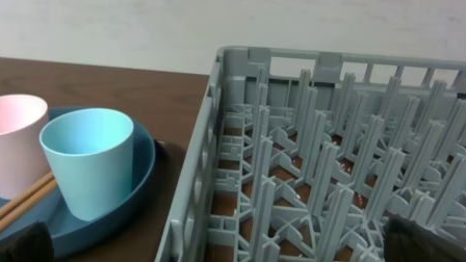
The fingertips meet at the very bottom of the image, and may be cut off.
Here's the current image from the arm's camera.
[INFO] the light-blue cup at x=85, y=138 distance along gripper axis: 20.8 cm
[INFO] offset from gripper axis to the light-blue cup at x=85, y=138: 11.8 cm to the left, 7.0 cm down
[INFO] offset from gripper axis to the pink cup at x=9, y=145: 17.2 cm to the left, 6.1 cm down
